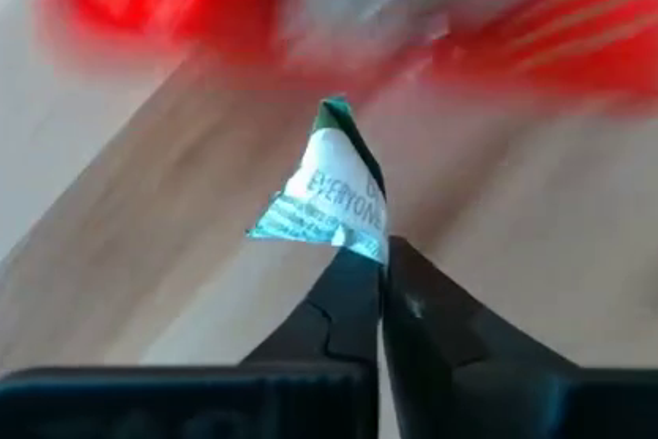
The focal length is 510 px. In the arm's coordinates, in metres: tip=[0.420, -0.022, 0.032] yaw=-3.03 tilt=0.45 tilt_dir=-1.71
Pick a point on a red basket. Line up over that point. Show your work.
Red basket: pixel (624, 24)
Going straight down, the gripper lands at: (359, 256)
Gap right in the picture ≈ 0.078 m
Gap up in the picture ≈ 0.068 m
Picture right, in the arm's axes = (cos(yaw), sin(yaw)) = (cos(-3.03), sin(-3.03)) = (-0.994, -0.111)
Picture up, in the arm's axes = (-sin(yaw), cos(yaw)) = (0.111, -0.994)
Move = gap right × picture right + gap up × picture up = 0.078 × (-0.994, -0.111) + 0.068 × (0.111, -0.994) = (-0.070, -0.076) m
Target = tip + move = (0.420, -0.022) + (-0.070, -0.076) = (0.350, -0.098) m
Length of the move = √((-0.070)² + (-0.076)²) = 0.103 m
Lined up to begin with (within 0.02 m)? 0.103 ≥ 0.02, so no
